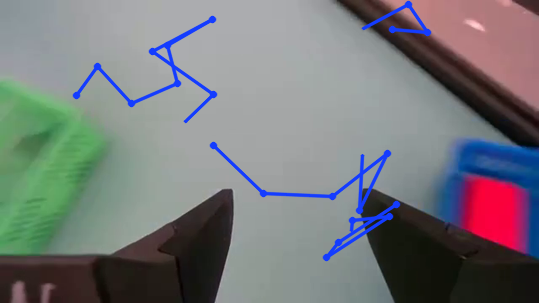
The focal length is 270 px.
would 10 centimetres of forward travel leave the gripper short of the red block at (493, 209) no
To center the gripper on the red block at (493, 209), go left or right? Right, that's it.
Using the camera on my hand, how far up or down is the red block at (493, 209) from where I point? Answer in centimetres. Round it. 4 centimetres down.
